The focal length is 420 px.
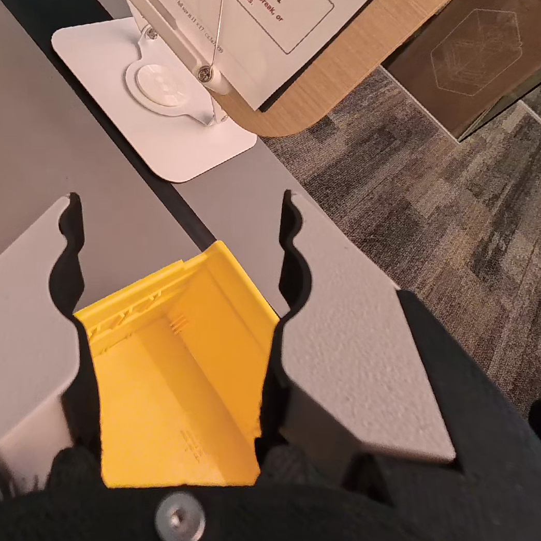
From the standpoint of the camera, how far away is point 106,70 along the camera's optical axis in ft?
1.356

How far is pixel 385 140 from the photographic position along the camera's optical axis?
217.8 cm

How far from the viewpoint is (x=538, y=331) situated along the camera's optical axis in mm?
2082

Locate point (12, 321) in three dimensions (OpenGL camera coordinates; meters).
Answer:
(-0.051, -0.010, -0.075)

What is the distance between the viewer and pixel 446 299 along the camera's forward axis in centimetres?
183.9

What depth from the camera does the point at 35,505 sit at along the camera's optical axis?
0.163 ft

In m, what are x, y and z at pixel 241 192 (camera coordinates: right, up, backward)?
(-0.035, 0.090, -0.456)

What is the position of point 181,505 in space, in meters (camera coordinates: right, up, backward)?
(-0.012, -0.029, -0.054)

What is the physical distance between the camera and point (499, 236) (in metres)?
2.299

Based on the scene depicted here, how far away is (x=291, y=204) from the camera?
0.126 metres

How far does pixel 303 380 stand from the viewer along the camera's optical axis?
0.249 feet

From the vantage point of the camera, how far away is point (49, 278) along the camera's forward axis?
86mm
